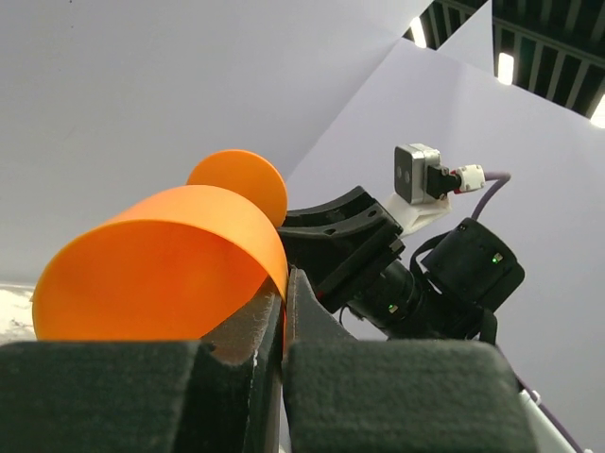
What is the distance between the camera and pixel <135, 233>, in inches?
6.0 in

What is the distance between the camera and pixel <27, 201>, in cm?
62.0 cm

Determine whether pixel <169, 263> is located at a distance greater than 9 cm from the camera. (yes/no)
yes

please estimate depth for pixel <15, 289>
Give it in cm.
69.1 cm

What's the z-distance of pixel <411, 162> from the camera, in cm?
27.7 cm

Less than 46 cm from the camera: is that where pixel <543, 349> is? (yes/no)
no

